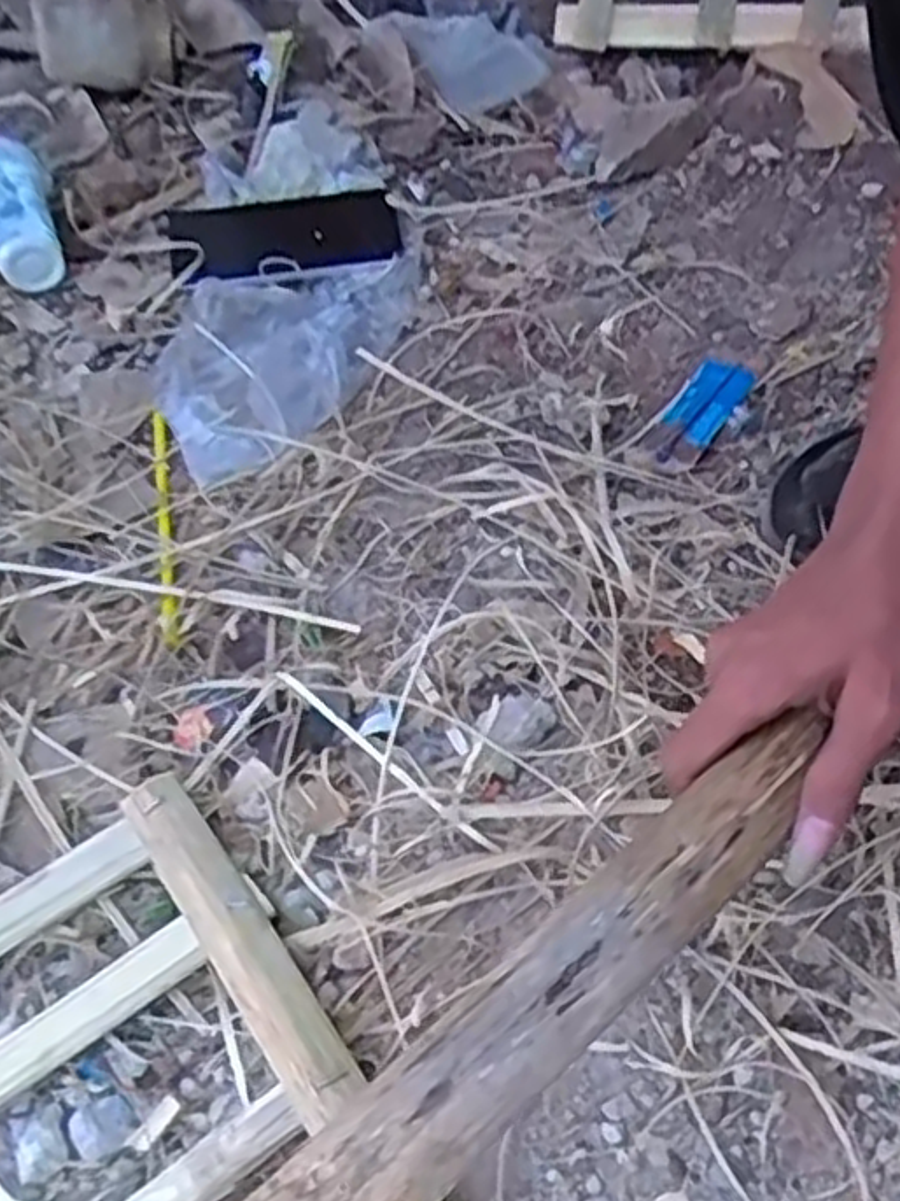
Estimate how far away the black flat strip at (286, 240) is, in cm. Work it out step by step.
Opposite edges: (172, 247), (399, 223)
Actual size ≈ 16.6 cm
Apparent size = √((399 - 172)² + (247 - 223)²) = 228 px
Focal length ≈ 1060 px
Depth = focal length · actual size / apparent size = 1060 · 16.6 / 228 = 77.2 cm
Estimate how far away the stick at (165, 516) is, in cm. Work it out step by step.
Opposite edges: (157, 411), (171, 650)
Actual size ≈ 14.2 cm
Apparent size = √((171 - 157)² + (650 - 411)²) = 239 px
Depth = focal length · actual size / apparent size = 1060 · 14.2 / 239 = 63.0 cm
